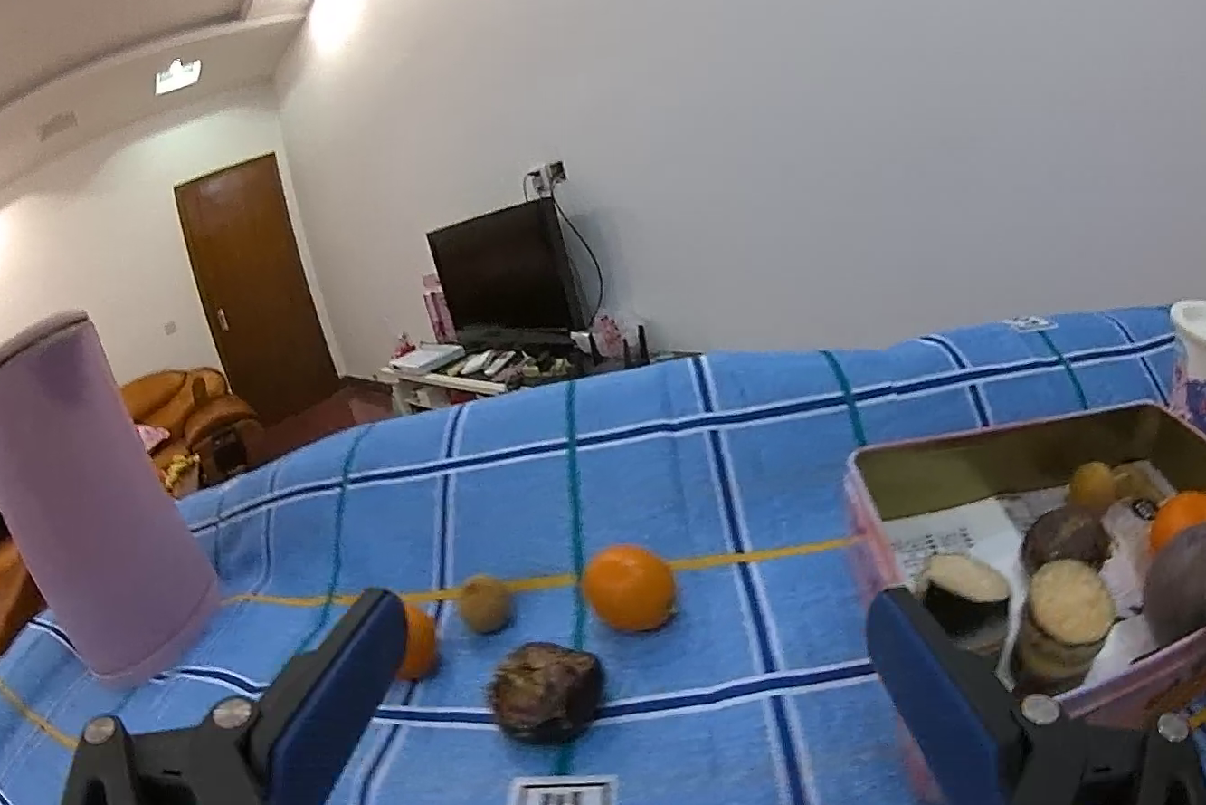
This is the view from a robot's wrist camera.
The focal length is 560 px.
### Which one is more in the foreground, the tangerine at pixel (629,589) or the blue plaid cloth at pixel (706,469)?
Should be the tangerine.

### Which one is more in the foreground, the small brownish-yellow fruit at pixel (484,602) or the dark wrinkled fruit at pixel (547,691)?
Should be the dark wrinkled fruit.

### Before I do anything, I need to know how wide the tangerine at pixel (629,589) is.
Looks like 42mm.

